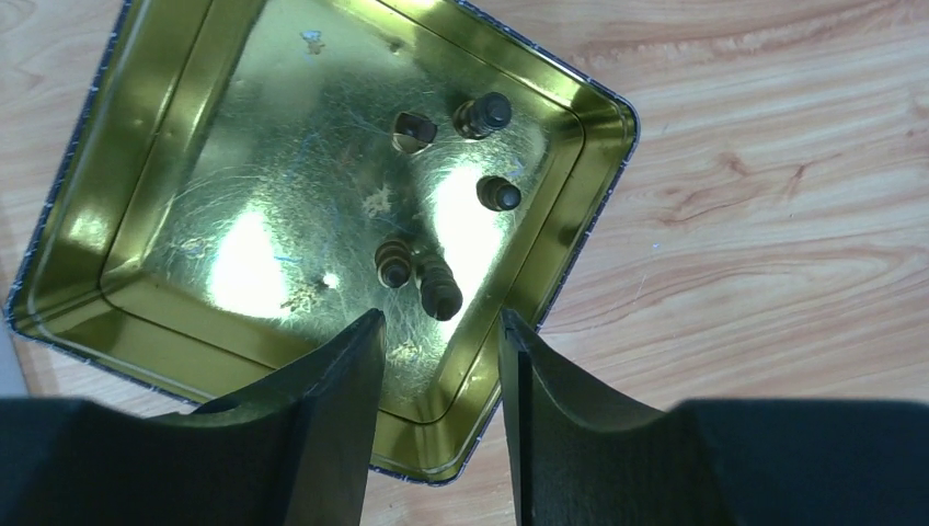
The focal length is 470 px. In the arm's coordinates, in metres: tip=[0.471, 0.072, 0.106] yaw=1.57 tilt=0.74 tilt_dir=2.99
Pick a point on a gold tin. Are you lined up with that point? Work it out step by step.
Gold tin: pixel (240, 183)
Where the gripper would land if lowered straight down: (435, 305)
Offset right in the picture ≈ -0.080 m
Offset up in the picture ≈ 0.045 m
Picture right, in the arm's axes = (cos(yaw), sin(yaw)) = (cos(1.57), sin(1.57)) = (0.001, 1.000)
Picture up, in the arm's axes = (-sin(yaw), cos(yaw)) = (-1.000, 0.001)
Move = offset right × picture right + offset up × picture up = -0.080 × (0.001, 1.000) + 0.045 × (-1.000, 0.001) = (-0.045, -0.080) m
Target = tip + move = (0.471, 0.072) + (-0.045, -0.080) = (0.426, -0.008) m
Distance to move = √((-0.045)² + (-0.080)²) = 0.092 m
Lined up (within 0.02 m)? 0.092 ≥ 0.02, so no
